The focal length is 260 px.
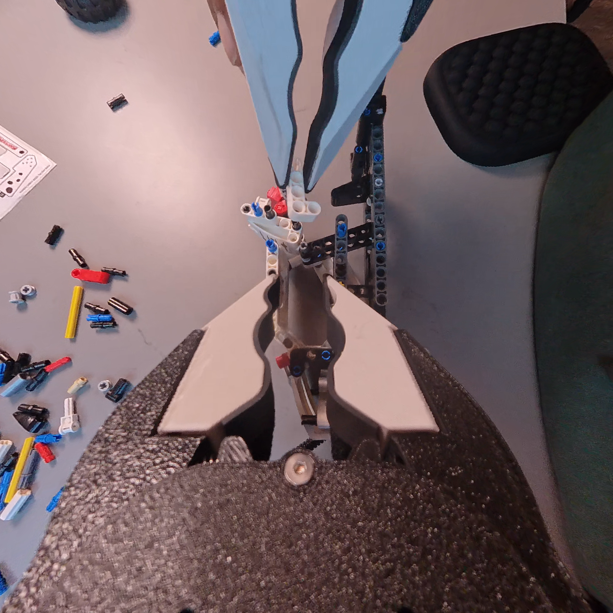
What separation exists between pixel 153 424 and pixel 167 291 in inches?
6.44

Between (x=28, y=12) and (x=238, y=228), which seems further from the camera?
(x=28, y=12)

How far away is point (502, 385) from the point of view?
0.209 meters

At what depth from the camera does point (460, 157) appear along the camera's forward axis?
0.797ft

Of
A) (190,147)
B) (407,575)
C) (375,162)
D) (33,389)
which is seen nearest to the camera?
(407,575)

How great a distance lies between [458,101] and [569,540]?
0.362m

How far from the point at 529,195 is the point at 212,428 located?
32.3cm

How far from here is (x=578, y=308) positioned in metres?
0.185

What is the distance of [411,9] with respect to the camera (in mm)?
89

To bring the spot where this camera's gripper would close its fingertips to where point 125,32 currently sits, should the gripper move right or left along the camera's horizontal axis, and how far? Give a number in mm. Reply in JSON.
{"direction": "left", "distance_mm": 171}

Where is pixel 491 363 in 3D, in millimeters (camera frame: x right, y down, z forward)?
(152, 47, 212)

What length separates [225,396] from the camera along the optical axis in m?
0.071

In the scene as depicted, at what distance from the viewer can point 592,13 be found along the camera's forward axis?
128.4cm

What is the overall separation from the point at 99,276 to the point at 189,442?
19.5 cm

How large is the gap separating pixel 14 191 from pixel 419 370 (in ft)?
1.055

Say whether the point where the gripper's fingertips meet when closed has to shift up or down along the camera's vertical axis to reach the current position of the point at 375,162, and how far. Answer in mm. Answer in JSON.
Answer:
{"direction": "up", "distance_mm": 71}

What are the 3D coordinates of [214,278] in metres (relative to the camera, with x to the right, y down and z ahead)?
(-0.075, -0.023, 0.209)

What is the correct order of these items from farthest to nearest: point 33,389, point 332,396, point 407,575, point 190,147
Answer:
point 190,147
point 33,389
point 332,396
point 407,575

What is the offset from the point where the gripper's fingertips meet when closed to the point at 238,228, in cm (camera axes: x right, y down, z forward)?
(-5.7, -5.2, 6.5)

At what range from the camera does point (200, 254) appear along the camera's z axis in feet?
0.695

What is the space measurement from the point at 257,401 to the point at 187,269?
0.563ft

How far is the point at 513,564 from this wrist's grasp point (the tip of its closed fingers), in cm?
12.9

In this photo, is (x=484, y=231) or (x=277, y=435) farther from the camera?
(x=484, y=231)

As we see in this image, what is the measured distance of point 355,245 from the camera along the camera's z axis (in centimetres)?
16.2

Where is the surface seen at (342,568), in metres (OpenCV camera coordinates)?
(0.006, 0.041, 0.040)

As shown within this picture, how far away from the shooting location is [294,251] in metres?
0.161
